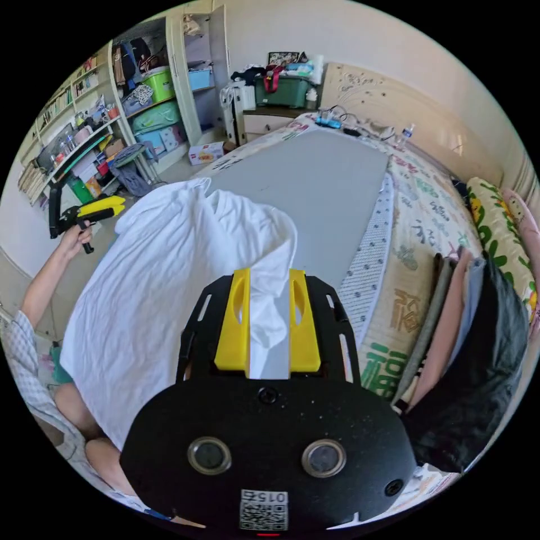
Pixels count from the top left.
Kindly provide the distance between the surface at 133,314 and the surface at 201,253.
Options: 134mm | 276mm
276mm
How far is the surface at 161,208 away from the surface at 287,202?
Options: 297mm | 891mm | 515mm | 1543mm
515mm
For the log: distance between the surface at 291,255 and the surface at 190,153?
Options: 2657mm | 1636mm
2657mm
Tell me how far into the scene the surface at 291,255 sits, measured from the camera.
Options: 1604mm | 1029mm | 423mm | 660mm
423mm
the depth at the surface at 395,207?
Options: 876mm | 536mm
536mm
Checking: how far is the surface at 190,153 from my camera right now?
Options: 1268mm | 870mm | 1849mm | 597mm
1849mm
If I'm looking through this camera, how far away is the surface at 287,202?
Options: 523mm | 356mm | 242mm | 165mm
523mm
